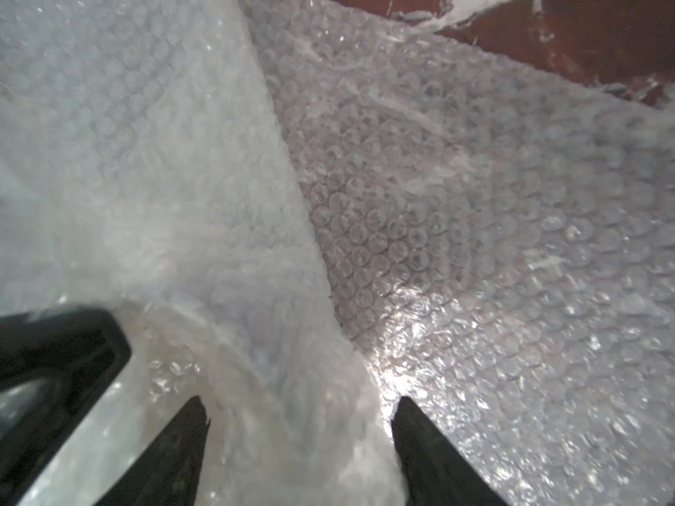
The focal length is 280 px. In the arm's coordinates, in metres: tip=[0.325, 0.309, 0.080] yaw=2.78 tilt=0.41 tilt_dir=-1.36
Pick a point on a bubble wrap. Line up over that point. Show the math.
Bubble wrap: at (508, 197)
Spot straight below the gripper: (326, 331)
Gap right in the picture ≈ 0.081 m
Gap up in the picture ≈ 0.068 m
Picture right, in the arm's axes = (cos(yaw), sin(yaw)) = (cos(2.78), sin(2.78)) = (-0.935, 0.354)
Picture up, in the arm's axes = (-sin(yaw), cos(yaw)) = (-0.354, -0.935)
Move = gap right · picture right + gap up · picture up = 0.081 · (-0.935, 0.354) + 0.068 · (-0.354, -0.935) = (-0.100, -0.035) m
Goal = tip + move = (0.325, 0.309) + (-0.100, -0.035) = (0.225, 0.274) m
Length of the move = √((-0.100)² + (-0.035)²) = 0.106 m
Already lined up (within 0.02 m)? 0.106 ≥ 0.02, so no
